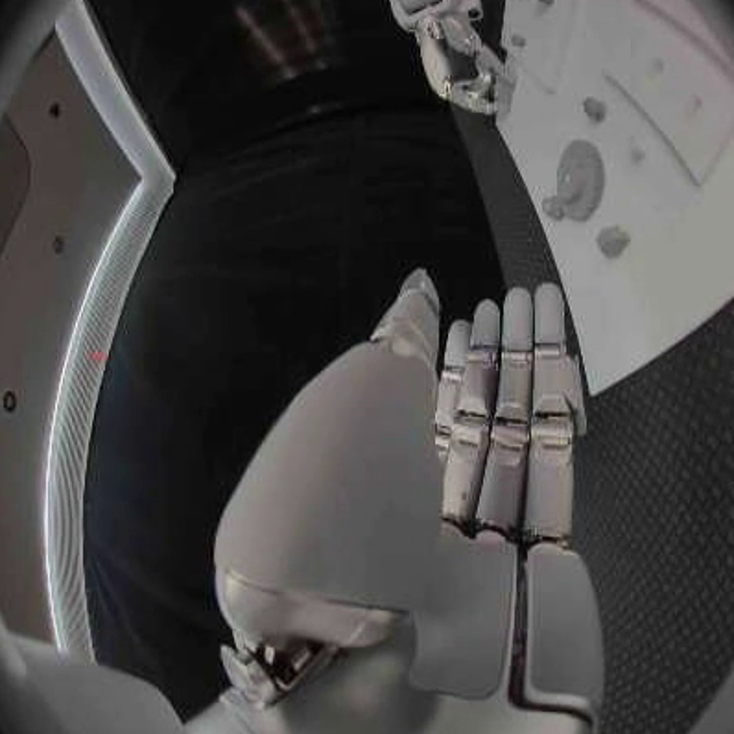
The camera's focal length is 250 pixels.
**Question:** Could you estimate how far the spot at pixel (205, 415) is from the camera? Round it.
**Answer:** 30 inches.

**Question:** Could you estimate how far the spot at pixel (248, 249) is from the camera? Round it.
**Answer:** 38 inches.

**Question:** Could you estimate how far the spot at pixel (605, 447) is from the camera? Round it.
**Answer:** 6 inches.

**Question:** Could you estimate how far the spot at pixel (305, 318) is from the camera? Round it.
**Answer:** 32 inches.

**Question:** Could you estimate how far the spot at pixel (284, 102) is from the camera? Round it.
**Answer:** 44 inches.

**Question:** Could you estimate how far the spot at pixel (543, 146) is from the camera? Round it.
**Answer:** 8 inches.

